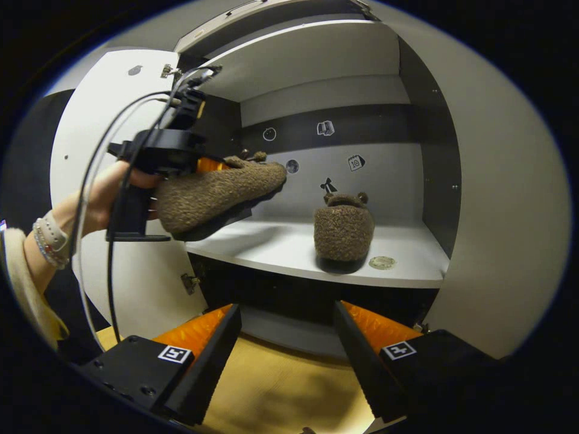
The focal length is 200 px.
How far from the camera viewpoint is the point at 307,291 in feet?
1.530

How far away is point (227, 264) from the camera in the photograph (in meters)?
0.495

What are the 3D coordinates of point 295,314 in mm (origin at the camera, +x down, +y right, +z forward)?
(247, 16, 379)

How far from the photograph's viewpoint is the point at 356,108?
386 millimetres

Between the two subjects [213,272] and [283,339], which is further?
[213,272]

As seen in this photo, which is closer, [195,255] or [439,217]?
[439,217]

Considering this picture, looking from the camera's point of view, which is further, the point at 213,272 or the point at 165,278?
the point at 213,272

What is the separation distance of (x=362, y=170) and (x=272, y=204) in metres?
0.282

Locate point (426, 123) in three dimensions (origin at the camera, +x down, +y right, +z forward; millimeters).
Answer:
(-197, 255, 244)

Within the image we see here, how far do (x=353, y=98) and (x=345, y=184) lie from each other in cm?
26.4

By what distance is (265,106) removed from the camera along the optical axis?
1.606 ft

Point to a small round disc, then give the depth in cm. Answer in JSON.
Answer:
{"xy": [382, 262], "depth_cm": 23.1}

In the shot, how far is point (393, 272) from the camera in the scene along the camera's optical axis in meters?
0.200

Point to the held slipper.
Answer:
[216,193]

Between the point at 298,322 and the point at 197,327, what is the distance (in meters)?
0.319

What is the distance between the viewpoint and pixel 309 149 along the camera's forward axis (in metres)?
0.473

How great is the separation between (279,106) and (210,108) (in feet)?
0.648

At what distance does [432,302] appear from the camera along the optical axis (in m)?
0.165

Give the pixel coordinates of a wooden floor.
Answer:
(283,392)

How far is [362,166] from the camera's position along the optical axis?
42.7 cm
